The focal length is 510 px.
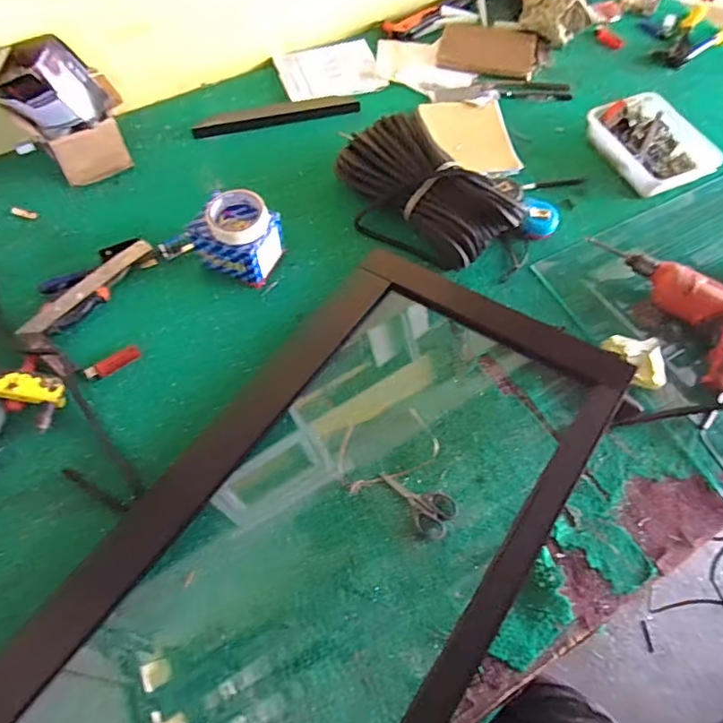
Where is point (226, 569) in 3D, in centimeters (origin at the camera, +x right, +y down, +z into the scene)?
(-65.7, 101.3, 246.0)

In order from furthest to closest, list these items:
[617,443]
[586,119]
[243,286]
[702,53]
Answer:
[702,53], [586,119], [243,286], [617,443]

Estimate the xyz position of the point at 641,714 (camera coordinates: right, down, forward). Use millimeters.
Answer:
(631, 797, 1110)

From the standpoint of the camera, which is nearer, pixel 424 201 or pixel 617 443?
pixel 617 443

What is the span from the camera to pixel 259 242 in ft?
2.63

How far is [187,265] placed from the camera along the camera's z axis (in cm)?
87.5

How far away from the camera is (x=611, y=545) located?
66.8 centimetres

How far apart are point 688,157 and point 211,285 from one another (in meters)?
0.93

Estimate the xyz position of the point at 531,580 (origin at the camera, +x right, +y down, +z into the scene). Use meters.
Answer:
(0.218, 0.281, 0.636)

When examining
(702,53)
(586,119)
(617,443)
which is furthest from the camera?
(702,53)

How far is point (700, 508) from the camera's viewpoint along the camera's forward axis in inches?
27.57

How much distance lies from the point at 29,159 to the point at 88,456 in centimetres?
63.6

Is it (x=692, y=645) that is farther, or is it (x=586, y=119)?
(x=692, y=645)

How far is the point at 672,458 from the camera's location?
72.7 centimetres

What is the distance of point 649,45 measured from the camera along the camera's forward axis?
3.838 feet

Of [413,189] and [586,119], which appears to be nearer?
[413,189]

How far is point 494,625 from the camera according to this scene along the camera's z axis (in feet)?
1.81

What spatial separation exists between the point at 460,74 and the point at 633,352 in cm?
71.1

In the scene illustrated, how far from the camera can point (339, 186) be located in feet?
3.18

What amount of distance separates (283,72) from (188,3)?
0.21 meters

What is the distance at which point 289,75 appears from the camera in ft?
3.62

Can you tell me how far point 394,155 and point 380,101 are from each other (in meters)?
0.26

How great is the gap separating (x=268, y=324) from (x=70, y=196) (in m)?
0.45
